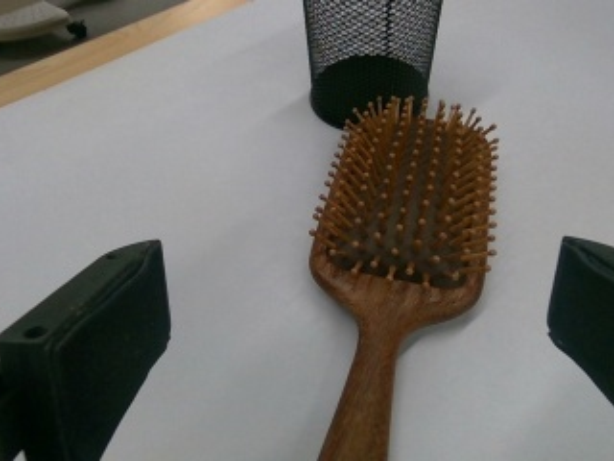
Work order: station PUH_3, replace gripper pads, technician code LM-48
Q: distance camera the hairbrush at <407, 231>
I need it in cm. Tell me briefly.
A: The hairbrush at <407, 231> has a depth from the camera of 19.0 centimeters.
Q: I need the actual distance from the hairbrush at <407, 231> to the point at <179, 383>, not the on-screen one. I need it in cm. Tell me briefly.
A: distance from the hairbrush at <407, 231> to the point at <179, 383> is roughly 12.3 centimeters
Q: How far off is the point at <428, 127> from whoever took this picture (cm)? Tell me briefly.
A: The z-distance from the camera to the point at <428, 127> is 23.2 centimeters.
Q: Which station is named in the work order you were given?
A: PUH_3
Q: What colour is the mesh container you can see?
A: Black
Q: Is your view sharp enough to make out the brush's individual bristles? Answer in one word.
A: Yes
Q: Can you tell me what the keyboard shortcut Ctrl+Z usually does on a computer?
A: Undoes the last action
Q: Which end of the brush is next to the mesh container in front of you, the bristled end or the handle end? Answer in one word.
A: Bristled
